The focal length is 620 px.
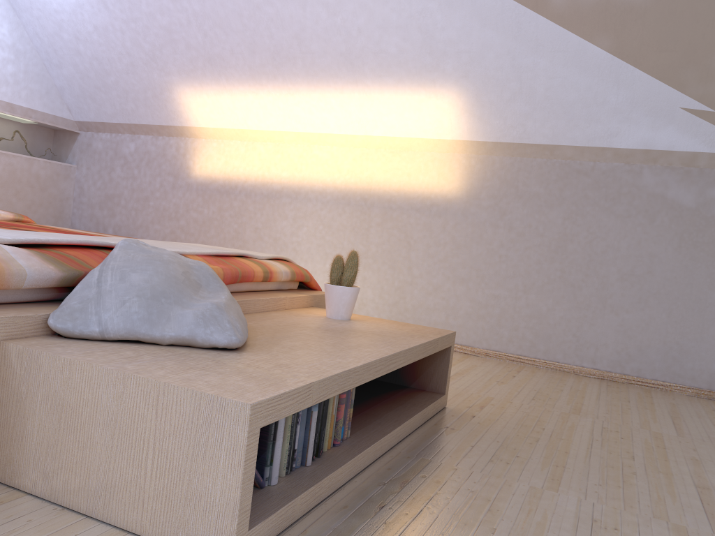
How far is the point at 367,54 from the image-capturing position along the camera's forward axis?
12.0 feet

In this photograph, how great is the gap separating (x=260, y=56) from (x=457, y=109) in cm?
130

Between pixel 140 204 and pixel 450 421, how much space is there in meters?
3.49

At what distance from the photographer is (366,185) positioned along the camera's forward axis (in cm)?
413

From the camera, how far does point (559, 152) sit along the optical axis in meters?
3.62

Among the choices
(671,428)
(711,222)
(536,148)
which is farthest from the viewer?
(536,148)

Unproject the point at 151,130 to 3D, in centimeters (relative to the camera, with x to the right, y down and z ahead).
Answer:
(-160, -107, 480)

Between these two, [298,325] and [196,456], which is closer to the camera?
[196,456]

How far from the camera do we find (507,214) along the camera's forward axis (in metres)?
3.77

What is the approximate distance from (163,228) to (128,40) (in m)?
1.37

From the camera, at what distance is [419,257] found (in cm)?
399

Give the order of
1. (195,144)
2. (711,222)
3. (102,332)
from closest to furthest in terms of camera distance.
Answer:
(102,332) < (711,222) < (195,144)

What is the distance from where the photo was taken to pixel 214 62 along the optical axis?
4.12 m

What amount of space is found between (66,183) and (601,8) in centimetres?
417

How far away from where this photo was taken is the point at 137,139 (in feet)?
16.1

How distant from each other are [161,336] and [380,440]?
694 millimetres

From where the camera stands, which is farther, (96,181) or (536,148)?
(96,181)

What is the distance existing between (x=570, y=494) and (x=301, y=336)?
2.88ft

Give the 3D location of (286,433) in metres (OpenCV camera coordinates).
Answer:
(-0.16, 0.38, 1.42)

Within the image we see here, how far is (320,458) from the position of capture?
5.16ft

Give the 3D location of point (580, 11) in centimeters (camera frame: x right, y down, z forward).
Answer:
(110, -126, 305)

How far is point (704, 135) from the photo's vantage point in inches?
128

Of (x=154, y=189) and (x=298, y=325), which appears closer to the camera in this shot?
(x=298, y=325)
